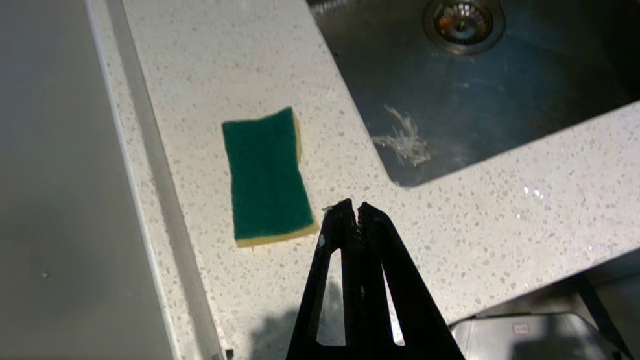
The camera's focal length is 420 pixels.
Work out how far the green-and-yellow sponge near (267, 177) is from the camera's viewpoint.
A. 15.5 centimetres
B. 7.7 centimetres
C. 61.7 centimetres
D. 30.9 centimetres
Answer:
D. 30.9 centimetres
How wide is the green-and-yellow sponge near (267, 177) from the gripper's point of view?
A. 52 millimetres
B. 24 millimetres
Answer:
A. 52 millimetres
